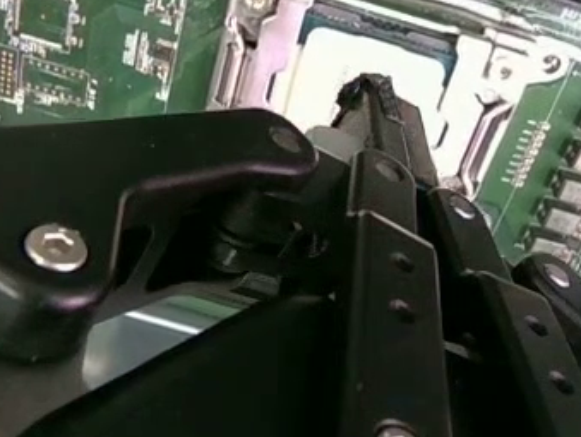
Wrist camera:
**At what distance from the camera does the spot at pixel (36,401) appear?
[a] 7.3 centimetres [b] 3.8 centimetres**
a

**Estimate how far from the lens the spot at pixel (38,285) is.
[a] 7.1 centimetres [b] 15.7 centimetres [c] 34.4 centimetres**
a

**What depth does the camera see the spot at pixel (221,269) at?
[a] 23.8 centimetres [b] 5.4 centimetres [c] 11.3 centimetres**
c

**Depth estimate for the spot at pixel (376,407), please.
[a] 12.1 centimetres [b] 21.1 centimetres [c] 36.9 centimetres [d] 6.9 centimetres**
d

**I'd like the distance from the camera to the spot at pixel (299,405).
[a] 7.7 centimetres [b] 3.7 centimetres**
a

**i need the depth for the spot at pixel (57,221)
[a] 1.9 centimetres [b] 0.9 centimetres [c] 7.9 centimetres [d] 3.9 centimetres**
c

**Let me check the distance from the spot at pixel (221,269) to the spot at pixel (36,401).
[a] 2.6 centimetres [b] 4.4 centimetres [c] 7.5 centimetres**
b

